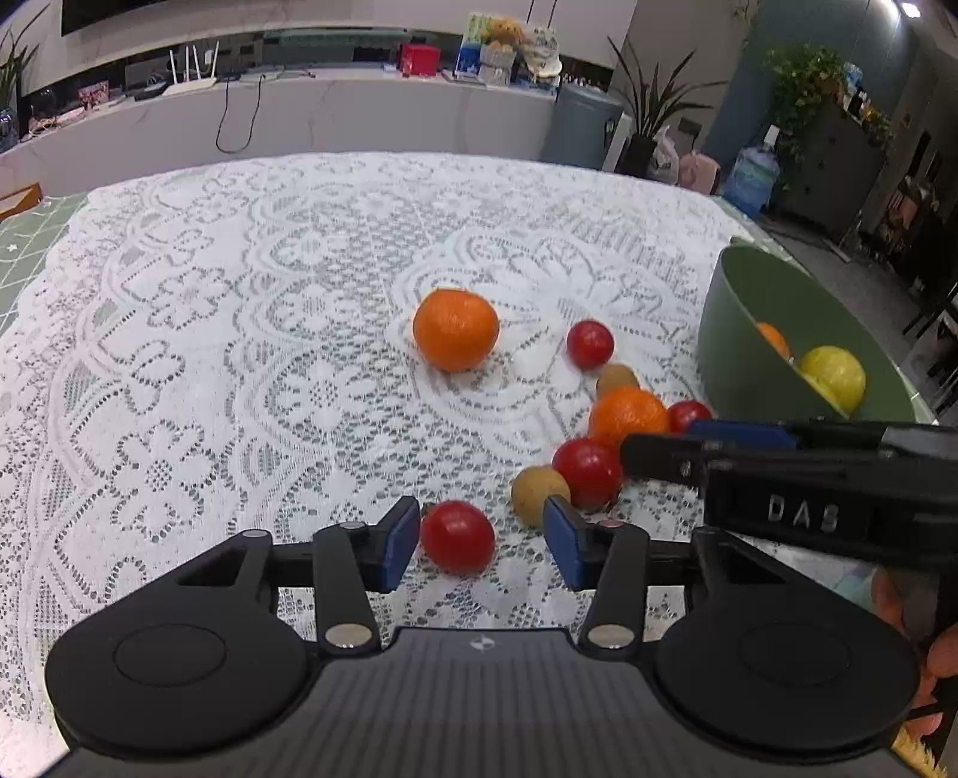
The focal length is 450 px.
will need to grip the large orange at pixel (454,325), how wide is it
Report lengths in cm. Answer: Just about 4.4 cm.
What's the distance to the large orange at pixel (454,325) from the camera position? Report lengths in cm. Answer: Looks like 22.7 cm.
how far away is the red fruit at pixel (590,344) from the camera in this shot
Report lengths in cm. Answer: Looks like 26.3 cm.
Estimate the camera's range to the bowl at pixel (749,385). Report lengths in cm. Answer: Roughly 22.4 cm.
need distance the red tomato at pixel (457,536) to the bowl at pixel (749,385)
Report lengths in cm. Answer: ~18.4 cm
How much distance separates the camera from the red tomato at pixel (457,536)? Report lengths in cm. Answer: 16.7 cm.
